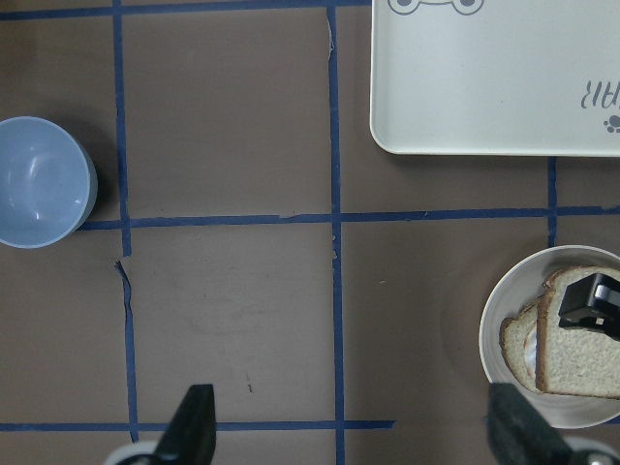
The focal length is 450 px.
Centering the tool tip on the bread located at (x=577, y=360) calls for a sideways translation of 0.260 m right.
The camera is separated from the bread located at (x=577, y=360) by 0.459 m.
